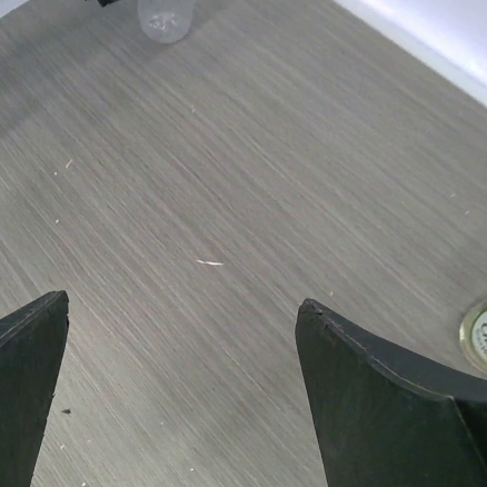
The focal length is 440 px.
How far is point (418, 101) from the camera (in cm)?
45.3
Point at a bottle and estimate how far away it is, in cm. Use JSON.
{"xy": [167, 8], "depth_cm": 52.9}
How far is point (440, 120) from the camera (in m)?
0.442
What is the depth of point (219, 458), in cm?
34.8
